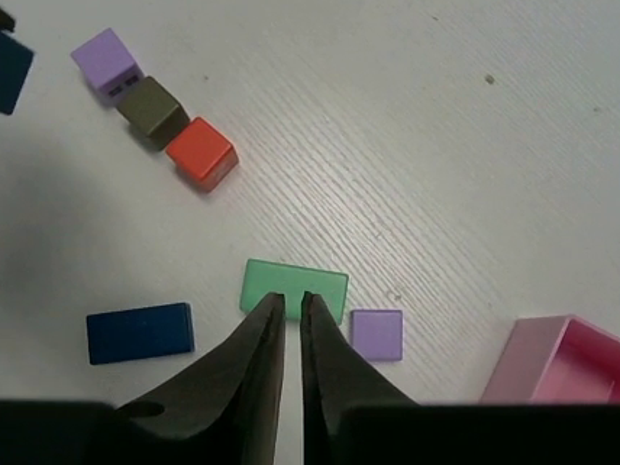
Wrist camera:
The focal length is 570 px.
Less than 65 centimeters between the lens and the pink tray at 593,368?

Yes

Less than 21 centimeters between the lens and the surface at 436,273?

No

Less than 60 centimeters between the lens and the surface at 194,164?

Yes

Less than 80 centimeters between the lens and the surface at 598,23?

Yes

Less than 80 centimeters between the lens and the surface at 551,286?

Yes

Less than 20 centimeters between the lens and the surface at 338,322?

Yes

